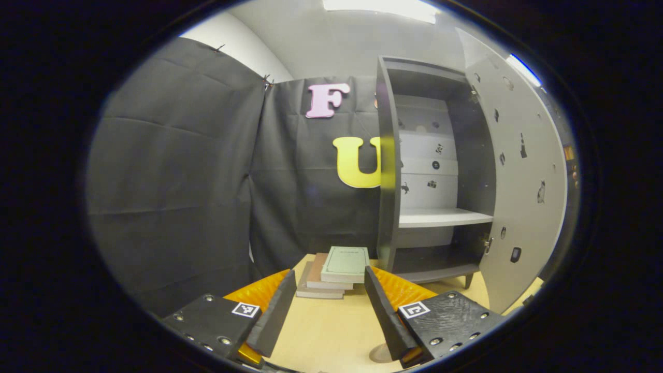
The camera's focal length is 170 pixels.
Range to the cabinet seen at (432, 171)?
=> 667 mm.
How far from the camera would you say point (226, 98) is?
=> 691 mm.
